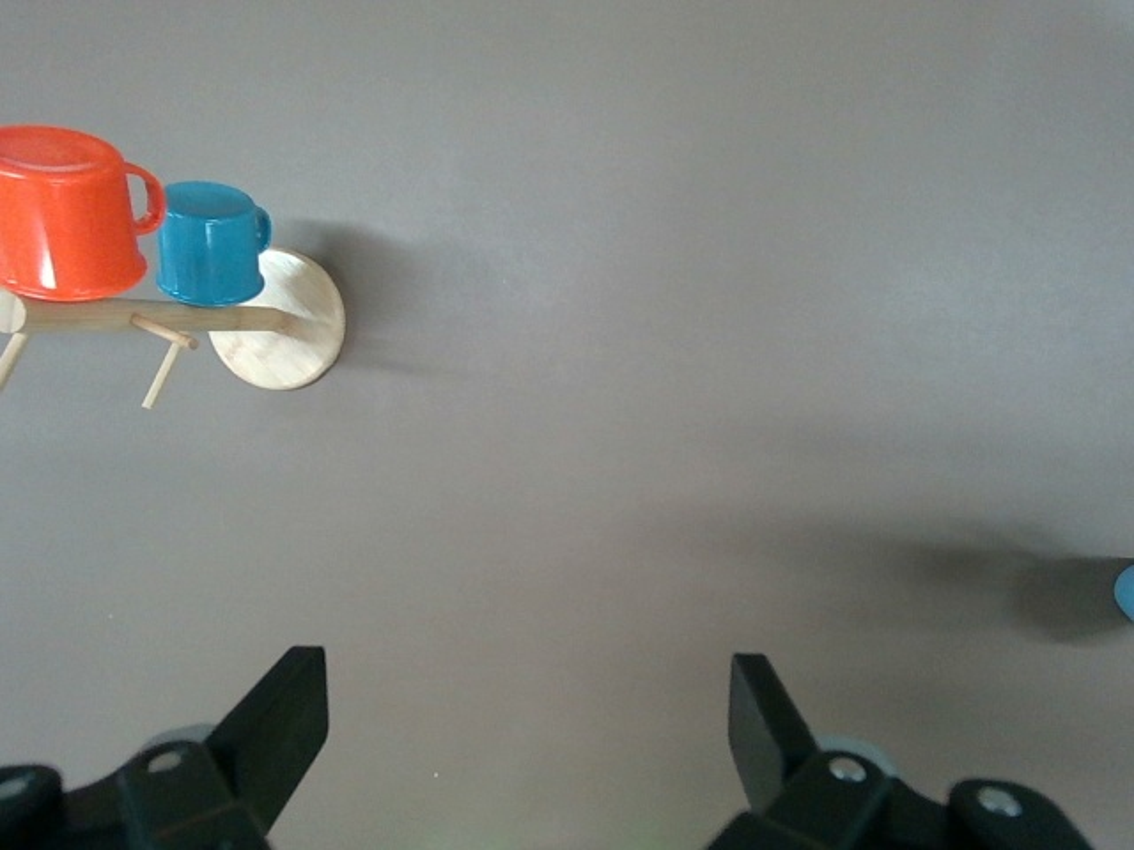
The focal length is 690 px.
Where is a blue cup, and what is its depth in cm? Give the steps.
Pixel: (215, 234)
Endpoints: (203, 304), (222, 184)
Span in pixels = √((222 − 203)² + (304 − 184)²) = 121 px
Real span ≈ 9.1 cm
Distance from the camera = focal length × real span ÷ span in pixels = 690 × 9.1 ÷ 121 = 51.9 cm
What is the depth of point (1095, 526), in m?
0.615
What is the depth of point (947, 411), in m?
0.611
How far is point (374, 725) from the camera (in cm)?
69.9
